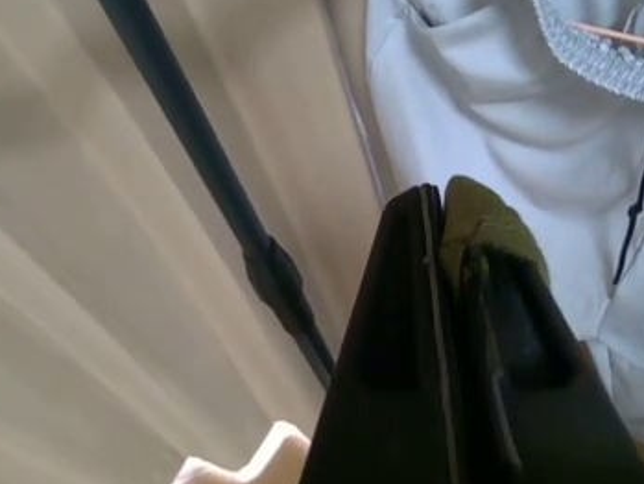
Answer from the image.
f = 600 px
**Question:** I want to know how far the surface at 32,207 is from the camera. I need it in meters.
**Answer:** 0.726 metres

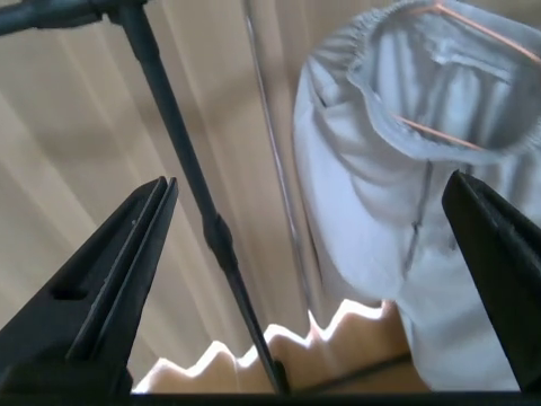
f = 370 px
**Question:** I want to know how far the surface at 12,267 is from the camera. I need it in meters.
**Answer:** 0.865 metres

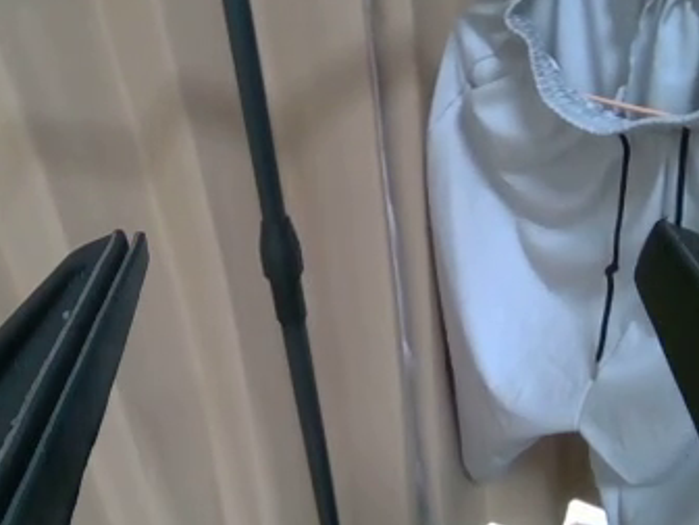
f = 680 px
**Question:** I want to know how far the surface at 487,201 is from the camera. I need it in meters.
**Answer:** 0.693 metres

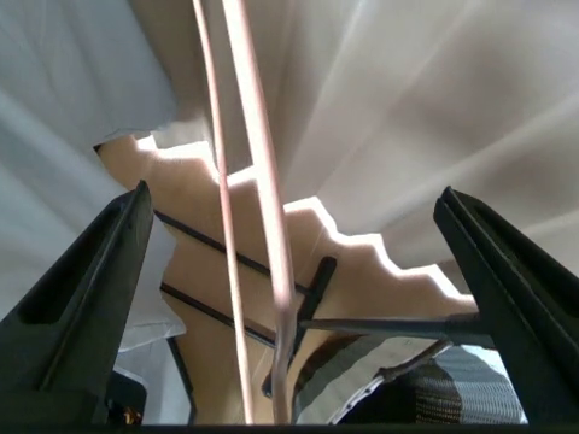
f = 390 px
**Question:** I want to know how far the surface at 471,54 is from the camera. I need it in meters.
**Answer:** 0.412 metres

